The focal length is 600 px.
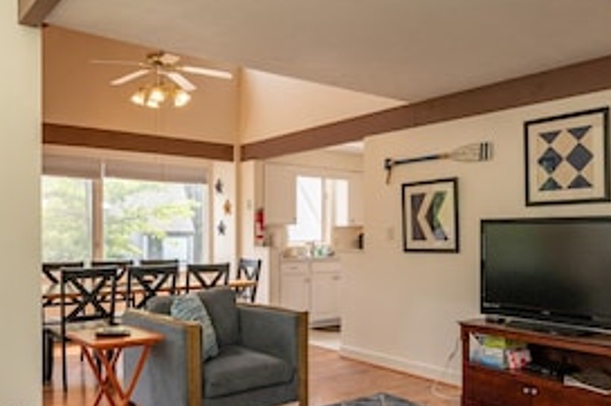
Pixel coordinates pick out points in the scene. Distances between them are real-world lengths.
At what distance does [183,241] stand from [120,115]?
167cm

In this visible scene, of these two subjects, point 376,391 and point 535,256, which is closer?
point 535,256

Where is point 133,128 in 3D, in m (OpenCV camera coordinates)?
(-1.82, -0.77, 6.61)

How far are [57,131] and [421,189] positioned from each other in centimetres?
364

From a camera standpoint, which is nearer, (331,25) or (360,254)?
(331,25)

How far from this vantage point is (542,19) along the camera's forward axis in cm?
318

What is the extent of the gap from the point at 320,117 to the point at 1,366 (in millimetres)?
3845

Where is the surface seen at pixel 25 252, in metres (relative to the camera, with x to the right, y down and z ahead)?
(-1.46, 0.28, 3.23)

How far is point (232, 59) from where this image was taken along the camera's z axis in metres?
4.00

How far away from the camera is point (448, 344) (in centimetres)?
472

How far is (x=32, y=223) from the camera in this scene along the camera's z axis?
10.7ft

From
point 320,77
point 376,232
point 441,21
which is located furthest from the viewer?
point 376,232

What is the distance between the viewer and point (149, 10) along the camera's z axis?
3.18 m

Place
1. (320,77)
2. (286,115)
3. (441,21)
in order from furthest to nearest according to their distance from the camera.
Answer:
(286,115) > (320,77) > (441,21)

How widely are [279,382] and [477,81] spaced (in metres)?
2.58

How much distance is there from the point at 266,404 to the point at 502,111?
8.82ft

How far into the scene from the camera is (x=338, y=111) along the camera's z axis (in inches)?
232

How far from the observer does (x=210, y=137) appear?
7126 mm

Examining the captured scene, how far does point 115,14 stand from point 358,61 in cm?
152

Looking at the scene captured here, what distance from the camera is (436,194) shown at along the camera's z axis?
4.86 metres

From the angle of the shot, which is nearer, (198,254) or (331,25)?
(331,25)

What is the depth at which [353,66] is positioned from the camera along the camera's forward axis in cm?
408

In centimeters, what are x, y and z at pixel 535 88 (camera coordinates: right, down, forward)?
(162, -79, 416)
